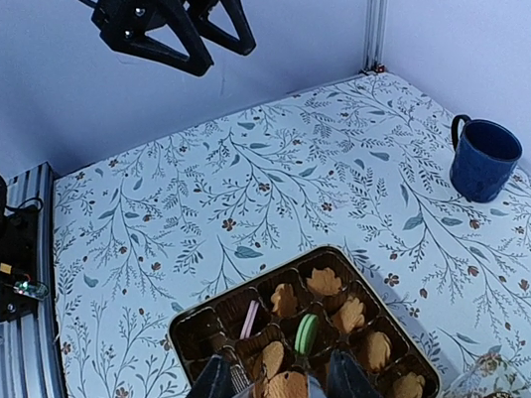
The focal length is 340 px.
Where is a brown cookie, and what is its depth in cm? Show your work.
Location: (285, 302)
Endpoints: (284, 284), (284, 317)
Size in the image = 317 − 284 = 33 px
True size ≈ 3.1 cm
Distance = focal length × true size ÷ size in the image = 340 × 3.1 ÷ 33 = 31.9 cm
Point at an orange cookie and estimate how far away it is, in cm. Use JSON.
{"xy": [348, 318], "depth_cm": 29.1}
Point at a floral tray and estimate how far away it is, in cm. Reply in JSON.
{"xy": [491, 374], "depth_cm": 26.0}
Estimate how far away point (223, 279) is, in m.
0.37
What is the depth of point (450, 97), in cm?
57.1
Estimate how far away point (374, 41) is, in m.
0.69
